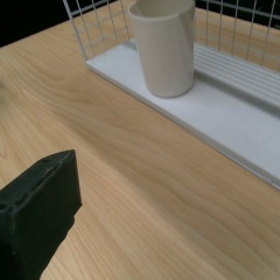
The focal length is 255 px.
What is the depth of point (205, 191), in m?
0.249
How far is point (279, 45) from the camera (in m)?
0.421
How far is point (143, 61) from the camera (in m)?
0.296
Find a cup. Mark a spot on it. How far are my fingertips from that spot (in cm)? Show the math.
Where the fingertips would meet: pixel (191, 154), depth ≈ 11.2 cm
Cup: pixel (164, 47), depth ≈ 26.9 cm
Ahead = object depth - fingertip depth = 26.9 - 11.2 = 15.7 cm
Right of the fingertips ≈ -1.5 cm
Down from the fingertips ≈ -10.5 cm
Straight-line distance = sqrt(ahead^2 + right^2 + down^2) = sqrt(15.7^2 + (-1.5)^2 + (-10.5)^2) = 18.9 cm
